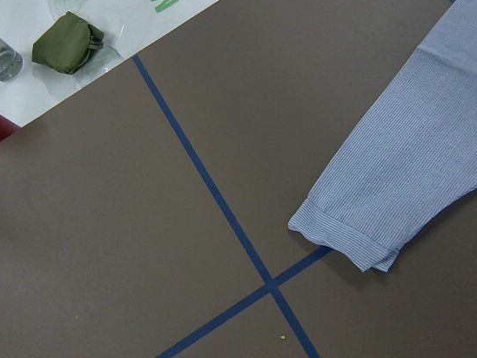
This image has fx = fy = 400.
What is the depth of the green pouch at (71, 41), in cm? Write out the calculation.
Actual size ≈ 10.9 cm
Edge pixels: (46, 66), (89, 24)
Size in pixels = √((89 - 46)² + (66 - 24)²) = 60 px
Depth = focal length · actual size / size in pixels = 400 · 10.9 / 60 = 72.7 cm
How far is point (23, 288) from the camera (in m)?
0.506
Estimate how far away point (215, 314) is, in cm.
44.1
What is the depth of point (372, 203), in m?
0.445
